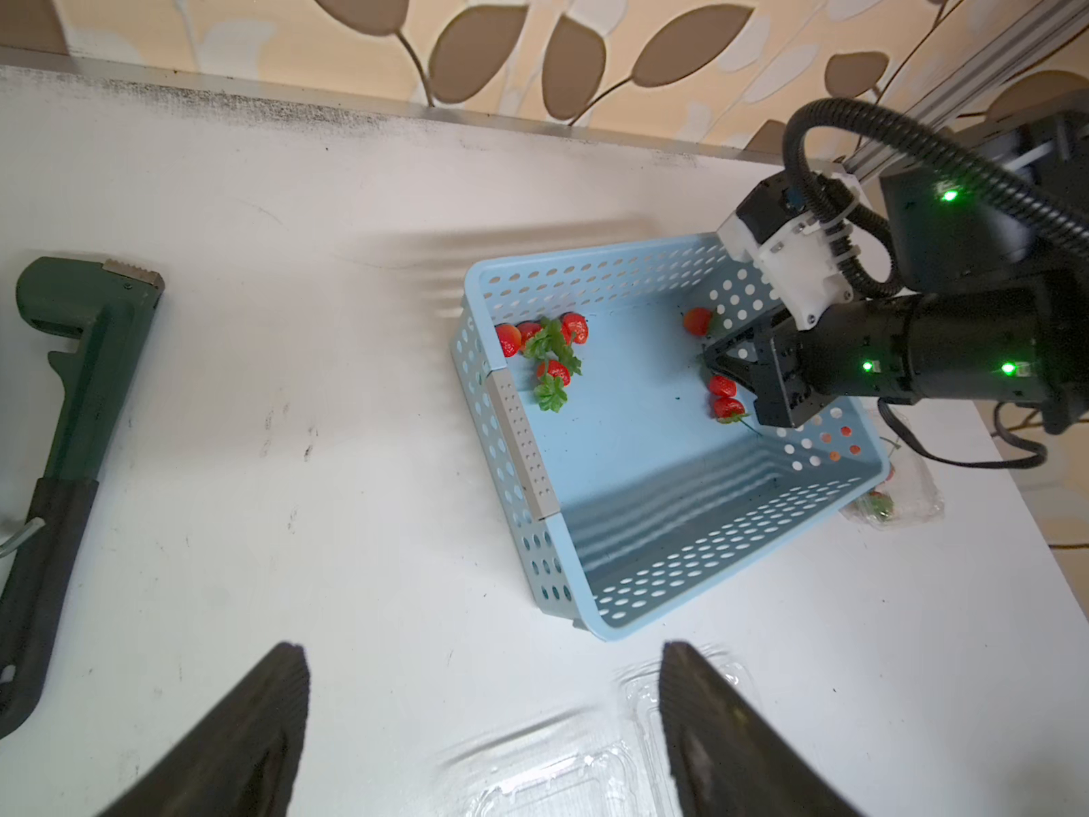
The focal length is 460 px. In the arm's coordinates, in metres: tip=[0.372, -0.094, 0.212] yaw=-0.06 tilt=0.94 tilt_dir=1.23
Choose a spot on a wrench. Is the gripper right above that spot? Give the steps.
Wrench: at (66, 453)
Where the gripper would land: (366, 639)
Offset right in the picture: about -0.159 m
Offset up in the picture: about 0.082 m
Picture right, in the arm's axes = (cos(yaw), sin(yaw)) = (cos(-0.06), sin(-0.06)) = (0.998, -0.060)
Picture up, in the arm's axes = (-sin(yaw), cos(yaw)) = (0.060, 0.998)
Move = offset right * picture right + offset up * picture up = -0.159 * (0.998, -0.060) + 0.082 * (0.060, 0.998) = (-0.154, 0.091) m
Goal = tip + move = (0.372, -0.094) + (-0.154, 0.091) = (0.218, -0.003) m
Length of the move = sqrt((-0.154)^2 + 0.091^2) = 0.179 m
Lined up (within 0.02 m)? 0.179 >= 0.02, so no
